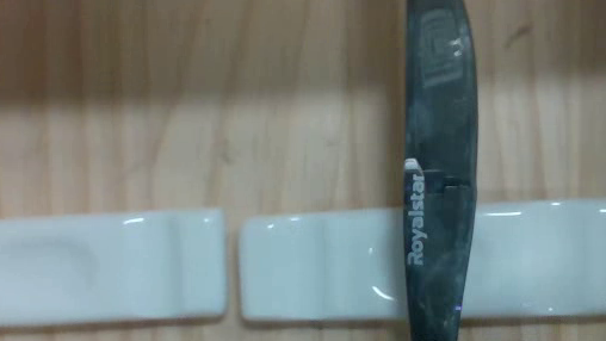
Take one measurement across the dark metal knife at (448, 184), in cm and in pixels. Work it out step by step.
True size ≈ 1.8 cm
Endpoints: (403, 184), (475, 185)
Size in pixels = √((475 − 403)² + (185 − 184)²) = 72 px
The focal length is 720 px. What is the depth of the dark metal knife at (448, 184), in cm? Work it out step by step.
Depth = focal length × true size / size in pixels = 720 × 1.8 / 72 = 18.0 cm
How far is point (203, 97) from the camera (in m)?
0.24
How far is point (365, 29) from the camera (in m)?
0.23
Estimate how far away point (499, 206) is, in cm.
22.3
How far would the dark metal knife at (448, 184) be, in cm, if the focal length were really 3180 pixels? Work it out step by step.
Depth = focal length × true size / size in pixels = 3180 × 1.8 / 72 = 79.5 cm
